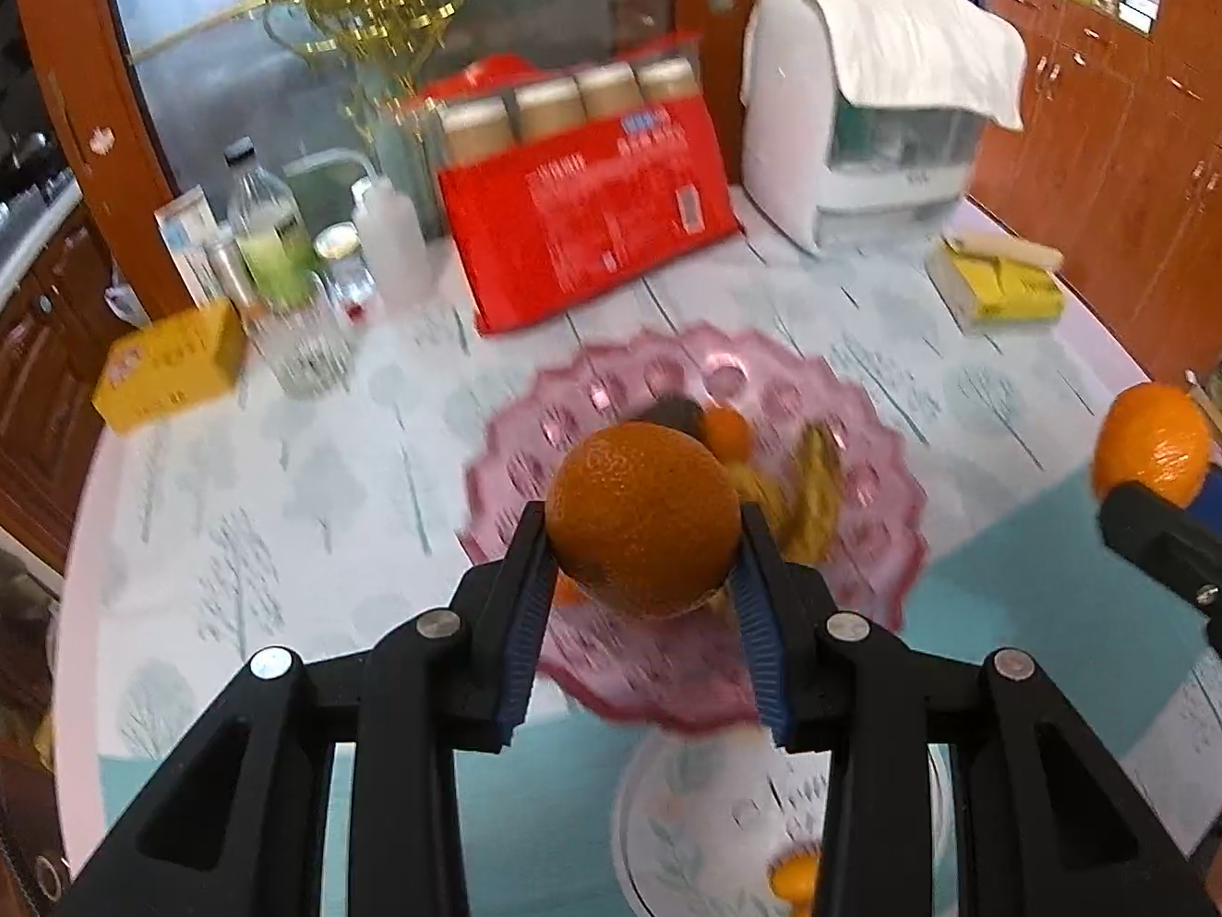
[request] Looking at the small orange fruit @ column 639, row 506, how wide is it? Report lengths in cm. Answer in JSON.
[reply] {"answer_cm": 3.7}
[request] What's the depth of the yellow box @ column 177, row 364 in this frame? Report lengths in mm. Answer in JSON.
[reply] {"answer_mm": 424}
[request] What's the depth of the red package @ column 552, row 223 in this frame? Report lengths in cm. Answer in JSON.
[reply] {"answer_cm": 45.8}
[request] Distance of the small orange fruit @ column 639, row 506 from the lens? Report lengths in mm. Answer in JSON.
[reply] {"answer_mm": 96}
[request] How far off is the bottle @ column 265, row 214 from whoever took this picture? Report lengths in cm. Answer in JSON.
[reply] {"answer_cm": 44.7}
